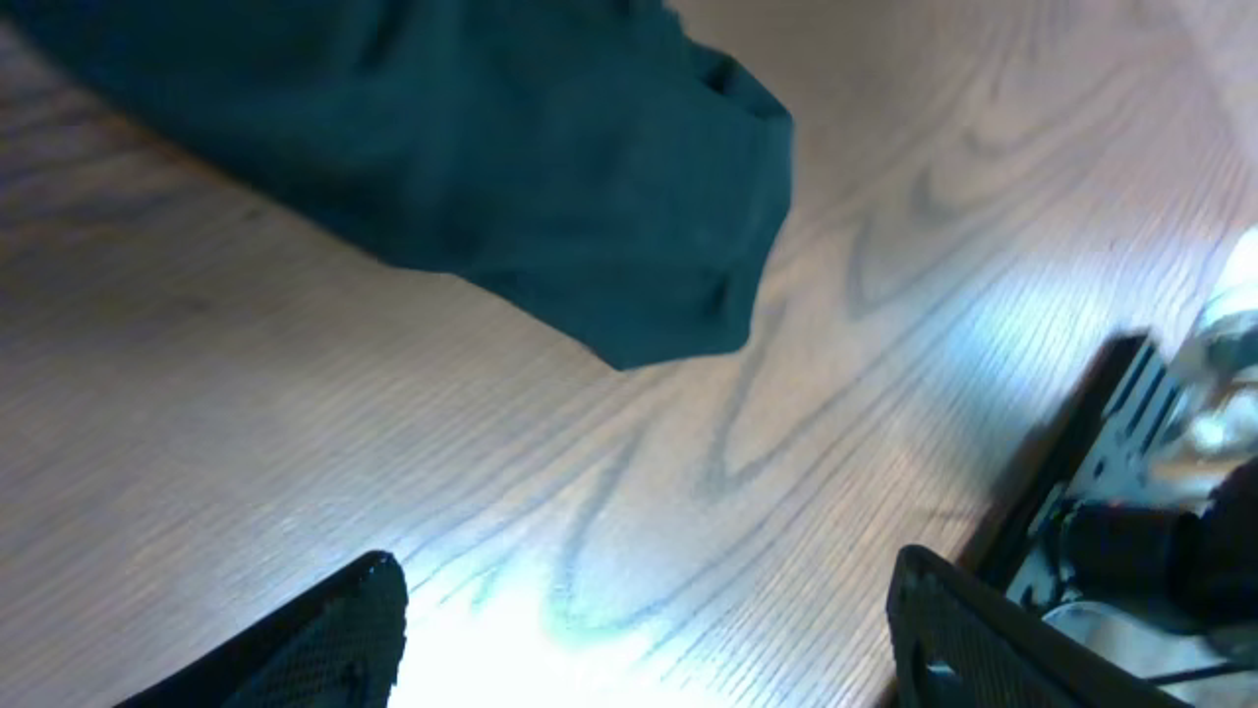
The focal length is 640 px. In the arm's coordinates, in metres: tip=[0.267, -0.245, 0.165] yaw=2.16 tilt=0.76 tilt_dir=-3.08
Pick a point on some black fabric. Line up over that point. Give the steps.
Black fabric: pixel (539, 150)
Where the gripper would land: (436, 513)
Error right in the image ≈ 0.021 m
Error up in the image ≈ 0.135 m
Image right, in the arm's axes = (cos(yaw), sin(yaw)) = (cos(2.16), sin(2.16)) = (-0.556, 0.831)
Image up, in the arm's axes = (-sin(yaw), cos(yaw)) = (-0.831, -0.556)
Move = error right * image right + error up * image up = 0.021 * (-0.556, 0.831) + 0.135 * (-0.831, -0.556) = (-0.124, -0.058) m
New position = tip + move = (0.267, -0.245) + (-0.124, -0.058) = (0.143, -0.303) m
Distance to move = sqrt((-0.124)^2 + (-0.058)^2) = 0.137 m
Lined up before the move (within 0.02 m)? 0.137 >= 0.02, so no
